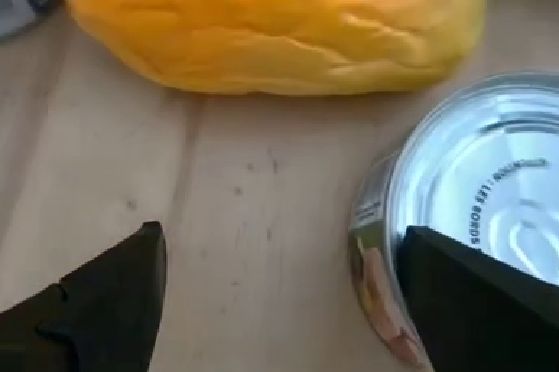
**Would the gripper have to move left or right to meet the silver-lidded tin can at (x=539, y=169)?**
right

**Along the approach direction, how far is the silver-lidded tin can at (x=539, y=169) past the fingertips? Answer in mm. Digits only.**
17

